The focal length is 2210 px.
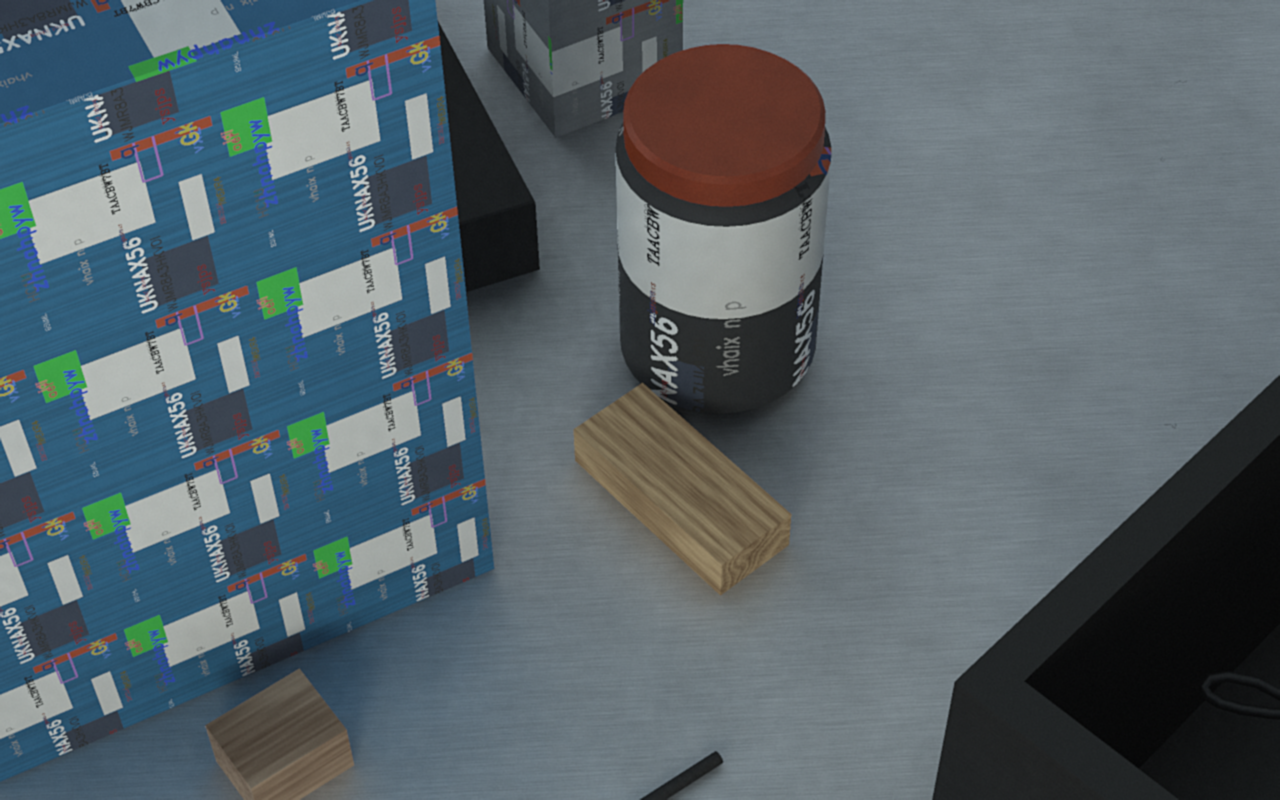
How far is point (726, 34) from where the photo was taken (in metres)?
1.014

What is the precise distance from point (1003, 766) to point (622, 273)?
0.991ft

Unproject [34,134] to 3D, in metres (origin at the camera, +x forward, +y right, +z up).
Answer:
(0.578, -0.158, 0.069)

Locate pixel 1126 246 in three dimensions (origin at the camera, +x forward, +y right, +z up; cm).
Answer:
(92.8, 20.4, 6.4)

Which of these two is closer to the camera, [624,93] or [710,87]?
[710,87]

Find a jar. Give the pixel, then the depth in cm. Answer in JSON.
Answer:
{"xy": [721, 226], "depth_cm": 78.3}

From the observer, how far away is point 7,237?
1.963ft

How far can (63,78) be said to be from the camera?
1.910 feet

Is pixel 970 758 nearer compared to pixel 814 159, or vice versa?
pixel 970 758

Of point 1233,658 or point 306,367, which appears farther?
point 1233,658

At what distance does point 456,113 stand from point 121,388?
0.296 metres

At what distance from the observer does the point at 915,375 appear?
0.884m

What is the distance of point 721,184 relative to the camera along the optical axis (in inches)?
30.38

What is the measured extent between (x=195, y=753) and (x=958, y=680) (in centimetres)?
30.7

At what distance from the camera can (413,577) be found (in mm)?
804

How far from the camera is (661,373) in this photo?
0.858m

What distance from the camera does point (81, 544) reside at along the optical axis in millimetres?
702

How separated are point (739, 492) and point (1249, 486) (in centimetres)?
22.1
